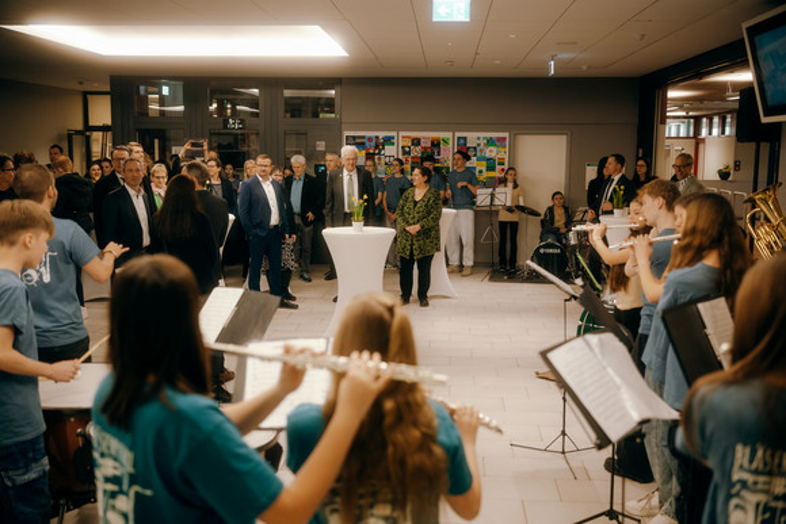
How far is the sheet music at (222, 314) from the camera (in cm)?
267.6
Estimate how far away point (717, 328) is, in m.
2.166
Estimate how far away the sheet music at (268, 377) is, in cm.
201.4
